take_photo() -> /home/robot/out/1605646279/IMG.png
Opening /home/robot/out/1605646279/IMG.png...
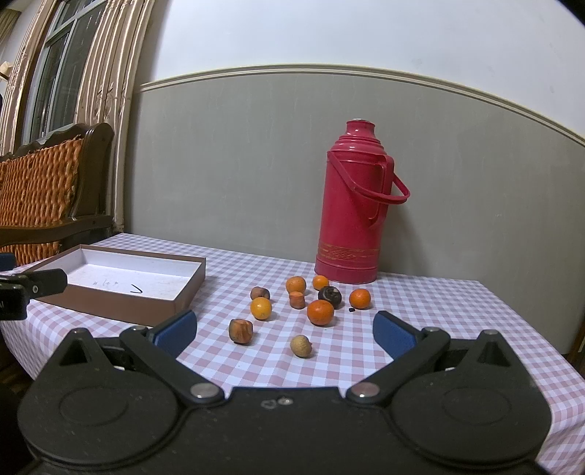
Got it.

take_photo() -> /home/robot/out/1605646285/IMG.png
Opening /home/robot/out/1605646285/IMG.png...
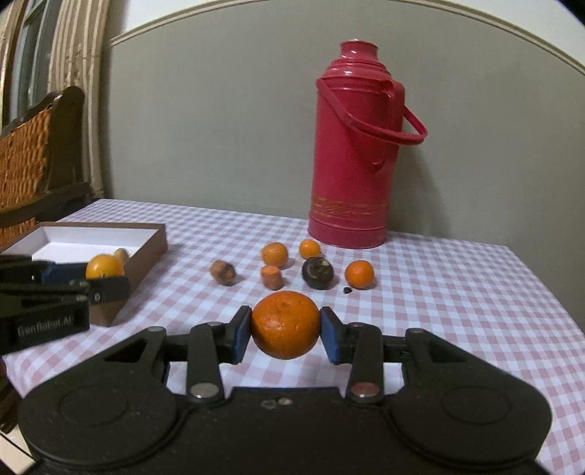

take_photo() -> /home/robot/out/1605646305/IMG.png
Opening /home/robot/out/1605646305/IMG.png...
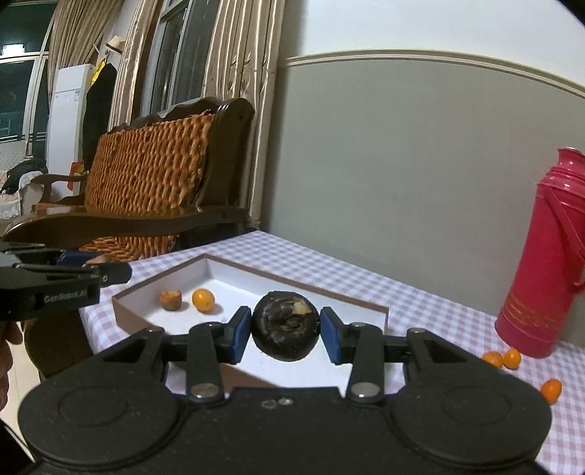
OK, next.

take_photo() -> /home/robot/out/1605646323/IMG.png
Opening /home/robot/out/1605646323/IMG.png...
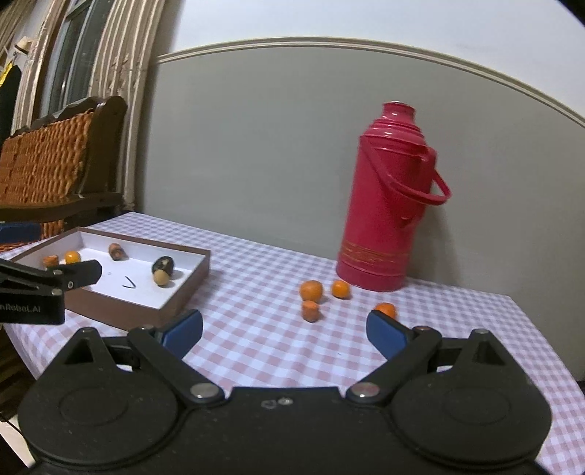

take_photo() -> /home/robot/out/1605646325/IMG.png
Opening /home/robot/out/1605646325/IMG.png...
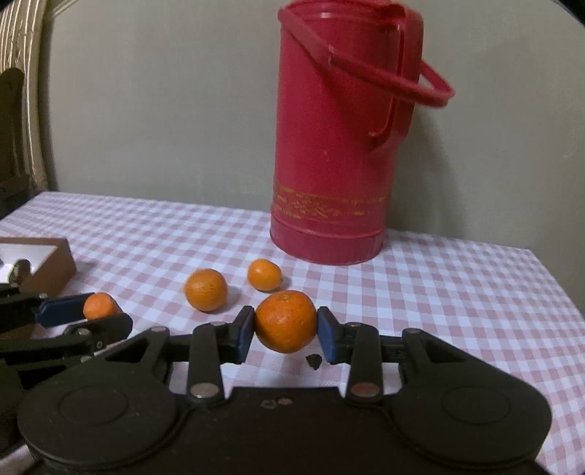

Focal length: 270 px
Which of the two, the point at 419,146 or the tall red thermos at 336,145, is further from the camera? point at 419,146
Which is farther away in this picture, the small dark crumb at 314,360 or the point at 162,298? point at 162,298
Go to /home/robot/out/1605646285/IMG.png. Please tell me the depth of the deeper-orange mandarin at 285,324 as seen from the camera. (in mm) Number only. 123
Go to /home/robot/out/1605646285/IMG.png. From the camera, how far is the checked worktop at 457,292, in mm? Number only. 331
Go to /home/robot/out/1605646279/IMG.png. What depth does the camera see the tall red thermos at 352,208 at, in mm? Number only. 556
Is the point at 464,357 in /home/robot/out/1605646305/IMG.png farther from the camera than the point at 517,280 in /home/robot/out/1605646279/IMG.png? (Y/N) N.
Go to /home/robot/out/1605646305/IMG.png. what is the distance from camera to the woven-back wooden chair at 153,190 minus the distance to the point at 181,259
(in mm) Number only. 302
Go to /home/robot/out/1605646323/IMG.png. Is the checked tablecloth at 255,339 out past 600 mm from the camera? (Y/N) N.
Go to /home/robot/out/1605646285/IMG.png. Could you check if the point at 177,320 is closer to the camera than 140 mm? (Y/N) N.
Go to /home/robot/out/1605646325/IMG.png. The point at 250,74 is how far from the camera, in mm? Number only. 362
